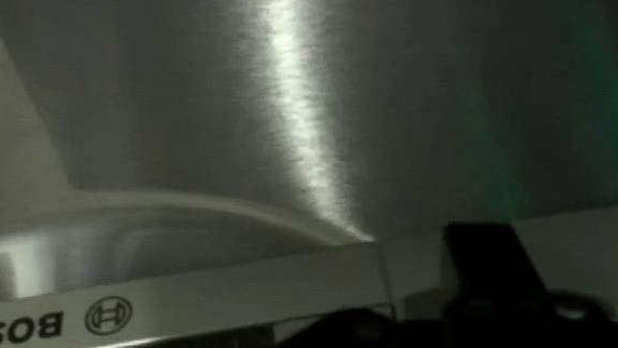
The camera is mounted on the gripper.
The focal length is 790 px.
Prompt: Say the depth of the dishwasher near (153, 19).
Options: 16.5 centimeters | 33.1 centimeters
Response: 33.1 centimeters

Prompt: Report the depth value at the spot at (569, 225).
Options: 31.0 centimeters | 20.5 centimeters
Response: 20.5 centimeters

Prompt: Let me know whether the spot at (199, 195) is farther from the camera than 56 centimeters.
Options: No | Yes
Response: No

Prompt: Judging from the image, how far is the spot at (424, 144) from the dishwasher near (153, 19)?
Options: 23.8 centimeters | 13.6 centimeters
Response: 13.6 centimeters

Prompt: Looking at this photo, is the spot at (74, 339) or the spot at (424, 144) farther from where the picture was taken?
Options: the spot at (424, 144) | the spot at (74, 339)
Response: the spot at (424, 144)

